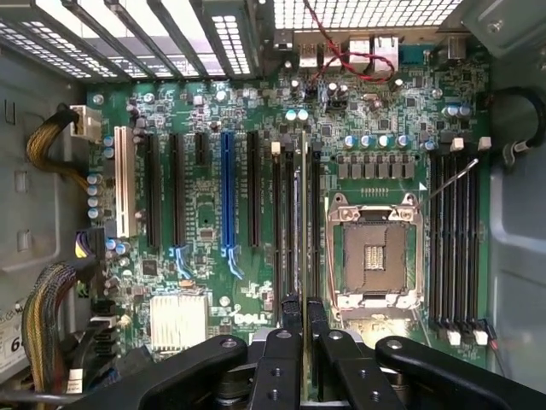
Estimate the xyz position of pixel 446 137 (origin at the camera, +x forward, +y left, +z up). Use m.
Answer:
(0.258, -0.135, 0.055)

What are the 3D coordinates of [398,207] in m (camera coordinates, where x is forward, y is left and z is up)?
(0.263, -0.099, 0.001)

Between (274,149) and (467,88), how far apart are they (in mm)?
162

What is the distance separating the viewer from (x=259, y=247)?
0.272 m

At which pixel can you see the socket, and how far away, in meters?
(375, 251), 0.267 meters

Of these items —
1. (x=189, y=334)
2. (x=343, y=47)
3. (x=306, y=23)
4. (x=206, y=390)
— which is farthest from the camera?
(x=189, y=334)

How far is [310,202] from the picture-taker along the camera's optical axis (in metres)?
0.268

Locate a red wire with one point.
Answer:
(337, 55)

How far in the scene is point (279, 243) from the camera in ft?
0.880

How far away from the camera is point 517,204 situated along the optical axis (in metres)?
0.237

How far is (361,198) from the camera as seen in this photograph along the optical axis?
26.7 cm

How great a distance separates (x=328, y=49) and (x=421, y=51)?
0.072 metres

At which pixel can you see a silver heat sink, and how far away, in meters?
[177, 320], 0.267 meters

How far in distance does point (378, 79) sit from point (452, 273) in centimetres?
16.4

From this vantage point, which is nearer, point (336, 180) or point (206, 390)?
point (206, 390)

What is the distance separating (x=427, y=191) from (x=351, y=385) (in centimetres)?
22.2

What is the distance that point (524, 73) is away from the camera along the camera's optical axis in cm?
22.3

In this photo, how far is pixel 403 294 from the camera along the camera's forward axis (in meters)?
0.266

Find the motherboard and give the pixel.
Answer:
[204,213]

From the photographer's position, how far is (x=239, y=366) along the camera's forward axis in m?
0.099

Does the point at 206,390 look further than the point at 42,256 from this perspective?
No
